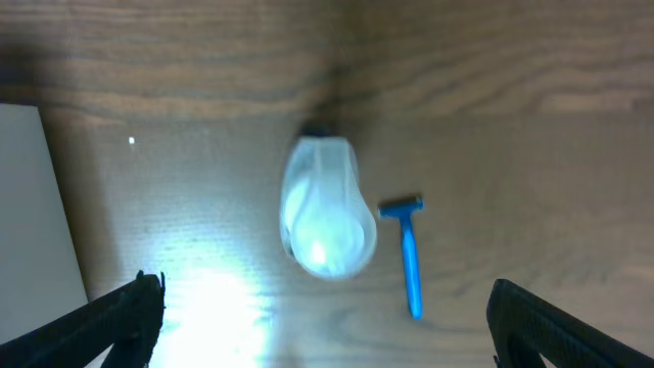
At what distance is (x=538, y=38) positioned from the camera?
0.980 feet

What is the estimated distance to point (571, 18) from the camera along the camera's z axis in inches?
11.78

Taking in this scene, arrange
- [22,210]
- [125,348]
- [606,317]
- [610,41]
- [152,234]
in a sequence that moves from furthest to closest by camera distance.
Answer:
1. [606,317]
2. [610,41]
3. [152,234]
4. [22,210]
5. [125,348]

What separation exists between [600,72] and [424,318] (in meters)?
0.290

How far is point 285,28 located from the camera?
27.2 centimetres

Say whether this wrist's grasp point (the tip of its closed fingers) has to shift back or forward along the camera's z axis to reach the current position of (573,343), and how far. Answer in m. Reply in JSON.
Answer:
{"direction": "back", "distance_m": 0.031}

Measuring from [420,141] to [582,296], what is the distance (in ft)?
0.822

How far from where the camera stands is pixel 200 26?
0.867 feet

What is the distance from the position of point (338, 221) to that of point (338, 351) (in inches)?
9.71

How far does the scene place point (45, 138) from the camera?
0.262m

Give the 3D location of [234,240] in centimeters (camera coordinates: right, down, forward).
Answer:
(-8.0, 5.2, 29.6)

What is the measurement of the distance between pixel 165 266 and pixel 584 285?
421 mm

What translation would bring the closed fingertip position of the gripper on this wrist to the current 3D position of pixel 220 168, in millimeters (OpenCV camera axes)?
(-89, -47, 189)

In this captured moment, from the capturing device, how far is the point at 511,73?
30.1 centimetres

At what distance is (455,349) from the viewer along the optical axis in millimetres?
341

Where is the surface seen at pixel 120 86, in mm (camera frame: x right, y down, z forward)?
(-164, -77, 265)

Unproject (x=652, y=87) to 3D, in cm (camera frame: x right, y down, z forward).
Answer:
(31.8, -9.2, 31.9)

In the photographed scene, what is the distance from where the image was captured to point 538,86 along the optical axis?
12.05 inches

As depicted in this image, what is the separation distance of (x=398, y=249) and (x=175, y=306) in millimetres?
212

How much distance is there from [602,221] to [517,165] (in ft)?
0.384

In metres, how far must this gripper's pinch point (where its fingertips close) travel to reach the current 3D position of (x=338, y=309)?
0.240

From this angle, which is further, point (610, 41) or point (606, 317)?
point (606, 317)

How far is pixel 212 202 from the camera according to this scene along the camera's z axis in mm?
288

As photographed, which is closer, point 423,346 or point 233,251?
point 233,251

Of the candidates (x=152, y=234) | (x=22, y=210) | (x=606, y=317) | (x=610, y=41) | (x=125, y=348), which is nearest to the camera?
(x=125, y=348)

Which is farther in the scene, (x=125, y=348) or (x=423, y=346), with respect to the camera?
(x=423, y=346)

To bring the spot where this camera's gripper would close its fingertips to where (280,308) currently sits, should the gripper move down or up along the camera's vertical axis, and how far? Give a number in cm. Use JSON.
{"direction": "down", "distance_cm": 8.3}
